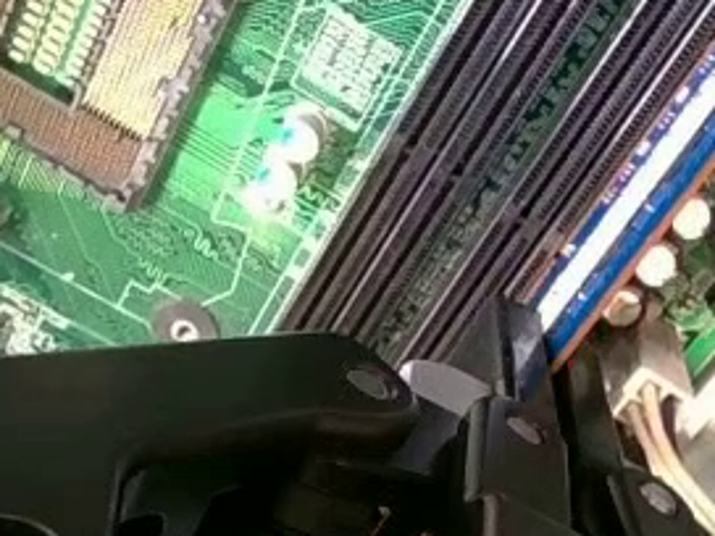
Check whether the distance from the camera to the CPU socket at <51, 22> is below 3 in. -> no
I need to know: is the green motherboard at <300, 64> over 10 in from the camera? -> no
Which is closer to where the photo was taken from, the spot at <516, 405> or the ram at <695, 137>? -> the spot at <516, 405>
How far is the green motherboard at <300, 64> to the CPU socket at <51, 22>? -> approx. 1.5 in
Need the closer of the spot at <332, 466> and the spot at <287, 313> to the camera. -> the spot at <332, 466>
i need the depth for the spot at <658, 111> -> approx. 6.0 in
